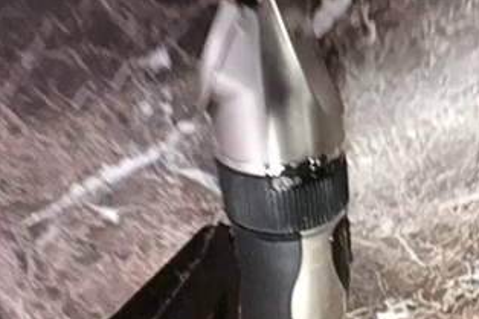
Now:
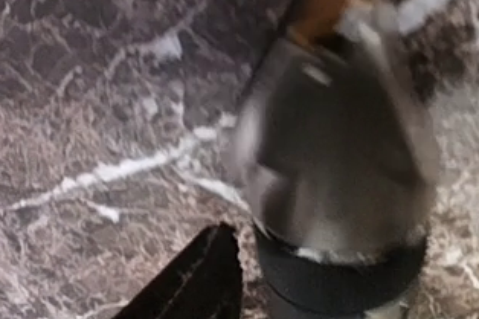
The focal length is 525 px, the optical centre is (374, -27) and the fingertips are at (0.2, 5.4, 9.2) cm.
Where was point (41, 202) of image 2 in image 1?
[52, 213]
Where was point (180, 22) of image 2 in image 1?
[167, 38]
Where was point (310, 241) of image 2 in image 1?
[254, 156]
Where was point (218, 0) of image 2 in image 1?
[195, 21]
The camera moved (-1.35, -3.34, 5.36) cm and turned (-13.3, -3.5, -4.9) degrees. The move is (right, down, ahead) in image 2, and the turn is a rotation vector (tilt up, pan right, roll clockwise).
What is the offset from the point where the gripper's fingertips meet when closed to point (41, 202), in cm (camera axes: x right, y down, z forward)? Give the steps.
In image 1: (52, 213)
Lens distortion: large, but it mostly cancels out here
Without the rotation = (52, 213) rotated by (13.3, 3.5, 4.9) degrees = (102, 49)
Disparity in y = 49 − 202 = -153 px
Pixels from centre = 49 − (-27) = 76 px
Depth = (focal length × move down − pixels from centre × move ahead) ÷ disparity = (525 × (-3.34) − 76 × 5.36) ÷ (-153) = (-1753.5 − 407.36) ÷ (-153) = -2160.86 ÷ (-153) = 14.1 cm
Right of the camera ≈ -11.3 cm
Down from the camera ≈ 7.8 cm
From the fingertips = (right, down, depth) − fingertips = (-11.3, 7.8, 14.1) − (0.2, 5.4, 9.2) = (-11.5, 2.4, 4.9) cm
Would the fingertips close on that exact spot? no
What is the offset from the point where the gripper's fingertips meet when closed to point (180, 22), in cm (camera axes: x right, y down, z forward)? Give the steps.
In image 1: (167, 38)
Lens distortion: large, but it mostly cancels out here
Without the rotation = (167, 38) rotated by (13.3, 3.5, 4.9) degrees = (203, -101)
Disparity in y = -101 − 22 = -123 px
Pixels from centre = -101 − (-27) = -74 px
Depth = (focal length × move down − pixels from centre × move ahead) ÷ disparity = (525 × (-3.34) − (-74) × 5.36) ÷ (-123) = (-1753.5 − (-396.64)) ÷ (-123) = -1356.86 ÷ (-123) = 11.0 cm
Right of the camera ≈ -4.3 cm
Down from the camera ≈ 1.1 cm
From the fingertips = (right, down, depth) − fingertips = (-4.3, 1.1, 11.0) − (0.2, 5.4, 9.2) = (-4.5, -4.3, 1.8) cm
Would the fingertips close on that exact spot? no
